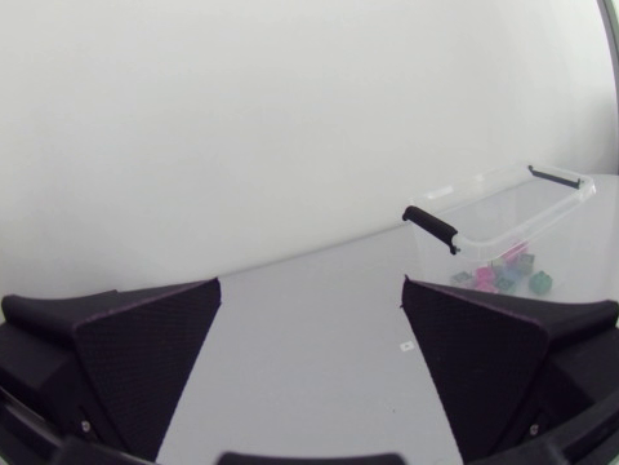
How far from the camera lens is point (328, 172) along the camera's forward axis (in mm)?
667

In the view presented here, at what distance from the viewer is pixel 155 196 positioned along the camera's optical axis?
0.643 meters

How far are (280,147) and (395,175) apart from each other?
28.5cm

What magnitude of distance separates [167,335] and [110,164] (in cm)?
73.0

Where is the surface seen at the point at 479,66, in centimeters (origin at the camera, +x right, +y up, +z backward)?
(45.5, 43.2, -59.1)

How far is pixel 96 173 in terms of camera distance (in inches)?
23.64

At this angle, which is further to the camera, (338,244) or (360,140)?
(338,244)

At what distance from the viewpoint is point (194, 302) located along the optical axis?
83 mm

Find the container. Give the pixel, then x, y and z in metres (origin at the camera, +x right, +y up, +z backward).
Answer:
(497, 220), at (0.307, 0.015, -0.409)

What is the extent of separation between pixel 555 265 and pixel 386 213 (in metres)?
0.482

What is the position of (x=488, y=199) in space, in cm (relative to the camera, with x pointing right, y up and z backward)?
(28.2, 4.7, -39.9)

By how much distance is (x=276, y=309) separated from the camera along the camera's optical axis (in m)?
0.558

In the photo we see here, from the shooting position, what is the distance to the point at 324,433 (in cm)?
29.3

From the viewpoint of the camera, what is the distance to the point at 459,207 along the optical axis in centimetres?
39.9

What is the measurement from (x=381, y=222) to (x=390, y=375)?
1.454 ft

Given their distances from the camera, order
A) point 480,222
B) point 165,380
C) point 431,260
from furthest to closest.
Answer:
1. point 480,222
2. point 431,260
3. point 165,380

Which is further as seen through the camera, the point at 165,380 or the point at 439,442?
the point at 439,442

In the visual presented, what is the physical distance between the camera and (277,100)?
59.3 centimetres
